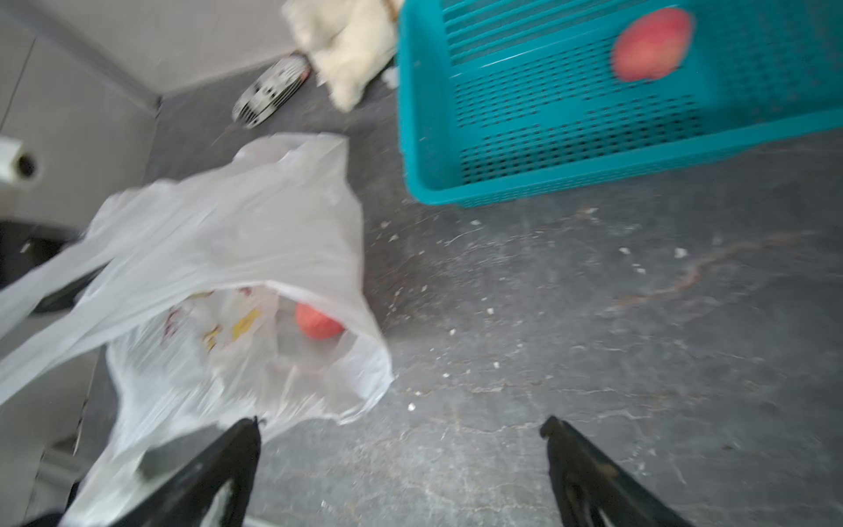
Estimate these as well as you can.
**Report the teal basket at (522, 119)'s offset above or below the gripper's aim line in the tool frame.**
up by 7.3 centimetres

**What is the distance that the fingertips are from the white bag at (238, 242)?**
about 19.9 centimetres

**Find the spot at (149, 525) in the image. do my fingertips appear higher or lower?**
higher

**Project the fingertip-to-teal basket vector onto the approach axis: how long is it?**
about 36.0 centimetres

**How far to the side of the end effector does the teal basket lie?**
right by 14.8 centimetres

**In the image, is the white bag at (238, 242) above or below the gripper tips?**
above

